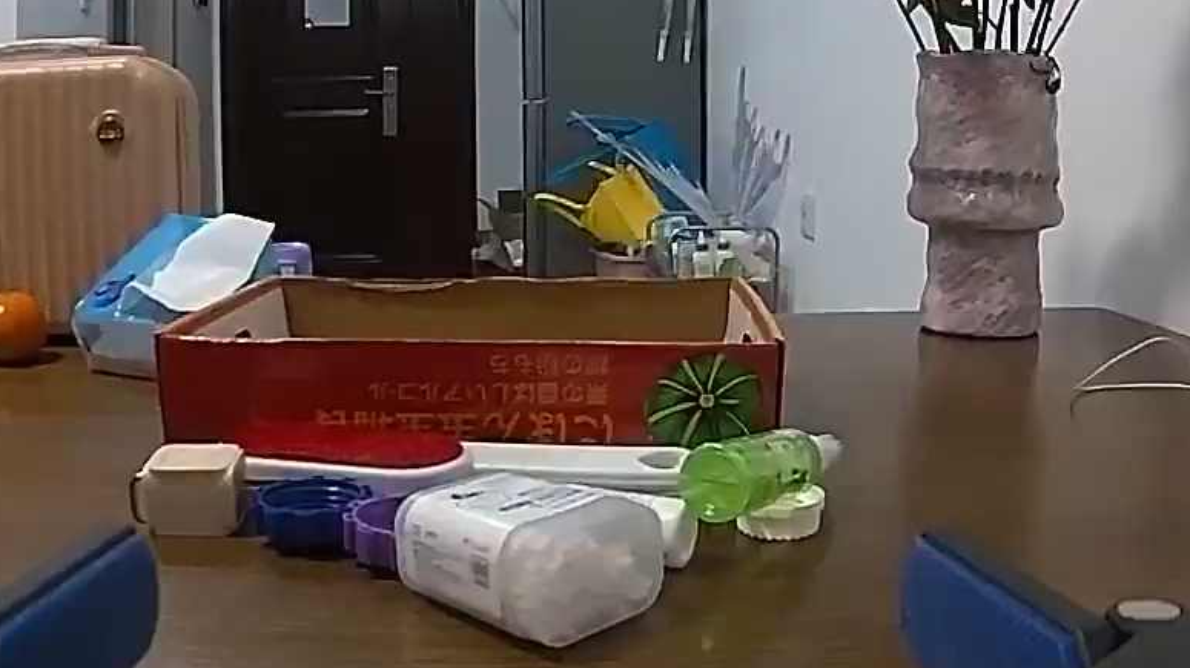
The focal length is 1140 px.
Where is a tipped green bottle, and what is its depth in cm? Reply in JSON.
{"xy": [747, 473], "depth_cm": 44.7}
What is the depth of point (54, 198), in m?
0.878
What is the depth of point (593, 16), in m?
3.445
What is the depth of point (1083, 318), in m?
0.976
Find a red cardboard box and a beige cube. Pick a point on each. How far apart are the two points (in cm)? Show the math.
Red cardboard box: pixel (470, 381), depth ≈ 57.5 cm
Beige cube: pixel (189, 489), depth ≈ 48.2 cm
Difference across the image ≈ 12.6 cm
Depth difference = 57.5 − 48.2 = 9.3 cm
Straight-line distance = √(difference across the image² + depth difference²) = √(12.6² + 9.3²) = 15.7 cm
